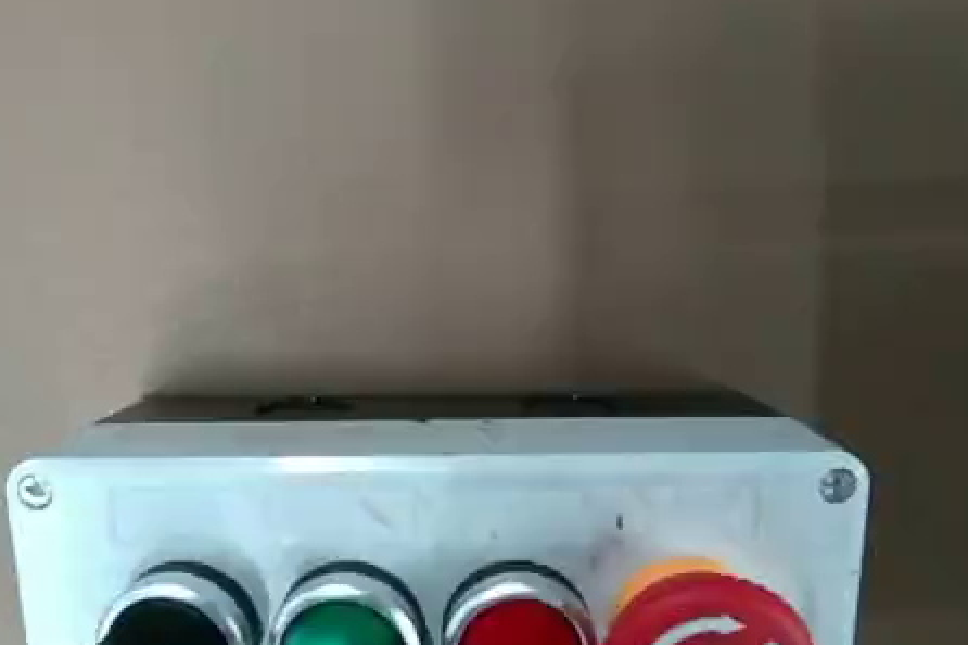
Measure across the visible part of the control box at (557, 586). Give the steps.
Actual size ~ 16.8 cm
Endpoints: (21, 593), (859, 583)
Size in the image = sqrt((859 - 21)**2 + (593 - 583)**2) = 838 px
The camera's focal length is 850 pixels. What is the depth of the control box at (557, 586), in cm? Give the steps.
Depth = focal length * actual size / size in the image = 850 * 16.8 / 838 = 17.0 cm
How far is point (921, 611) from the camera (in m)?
0.24
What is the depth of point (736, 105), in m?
0.21
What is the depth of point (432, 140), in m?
0.21
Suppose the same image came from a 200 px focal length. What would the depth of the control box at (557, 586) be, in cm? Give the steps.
Depth = focal length * actual size / size in the image = 200 * 16.8 / 838 = 4.0 cm
